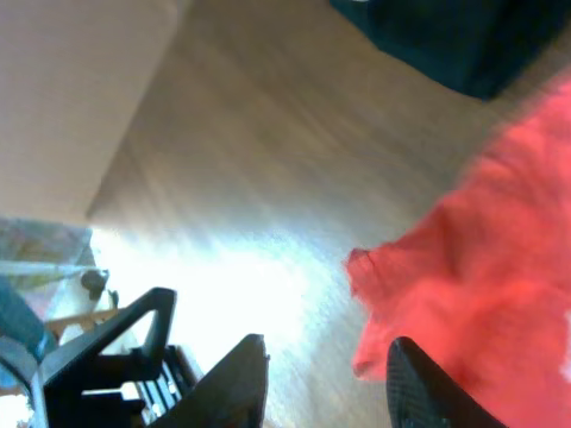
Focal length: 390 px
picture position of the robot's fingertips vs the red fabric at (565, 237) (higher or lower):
lower
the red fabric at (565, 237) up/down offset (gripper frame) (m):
0.047 down
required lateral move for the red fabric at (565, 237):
right
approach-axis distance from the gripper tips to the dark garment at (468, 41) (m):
0.236
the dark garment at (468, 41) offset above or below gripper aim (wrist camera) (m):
0.069 up
